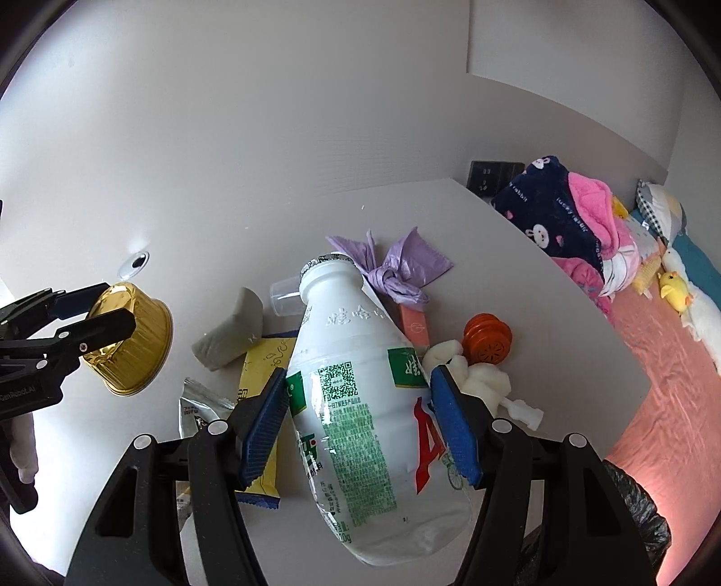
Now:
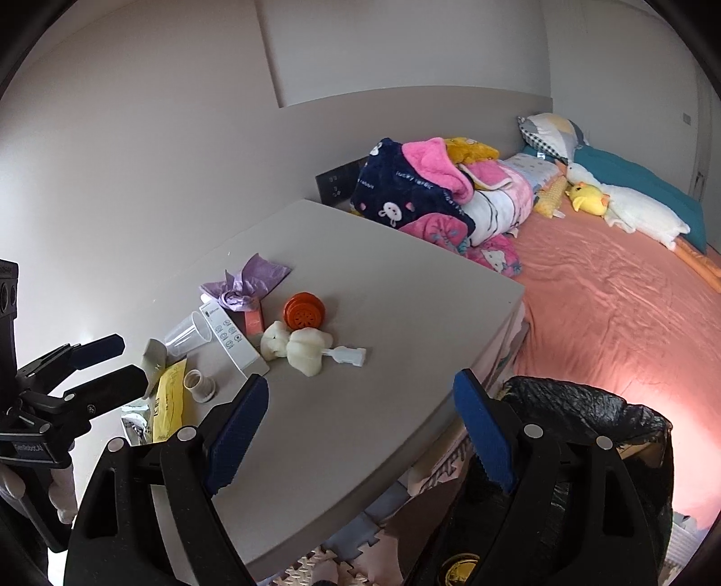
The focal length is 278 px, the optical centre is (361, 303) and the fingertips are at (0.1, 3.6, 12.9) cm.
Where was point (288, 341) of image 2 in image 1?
[469, 374]
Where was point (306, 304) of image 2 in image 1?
[501, 336]
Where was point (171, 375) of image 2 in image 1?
[273, 357]
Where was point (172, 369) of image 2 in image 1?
[275, 348]
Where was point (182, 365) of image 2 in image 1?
[290, 345]
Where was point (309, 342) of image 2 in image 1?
[496, 387]
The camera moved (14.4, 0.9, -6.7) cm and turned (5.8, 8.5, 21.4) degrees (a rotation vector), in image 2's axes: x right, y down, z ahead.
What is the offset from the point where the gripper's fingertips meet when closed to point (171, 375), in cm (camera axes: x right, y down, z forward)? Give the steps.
Same point in image 1: (273, 357)
Lens distortion: too large to triangulate
Depth ≈ 25.6 cm
Right of the camera ≈ -21.8 cm
Down from the camera ≈ 8.2 cm
Offset = (right, down, depth) - fingertips = (-21.8, 8.2, 25.6) - (0.1, 3.6, 12.9) = (-21.9, 4.6, 12.7) cm
Between the fingers? no
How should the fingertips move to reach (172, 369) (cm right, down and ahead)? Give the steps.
Same point in image 1: (275, 348)
Lens distortion: too large to triangulate
Depth ≈ 26.4 cm
Right of the camera ≈ -22.1 cm
Down from the camera ≈ 7.8 cm
Offset = (right, down, depth) - fingertips = (-22.1, 7.8, 26.4) - (0.1, 3.6, 12.9) = (-22.2, 4.2, 13.5) cm
Between the fingers? no
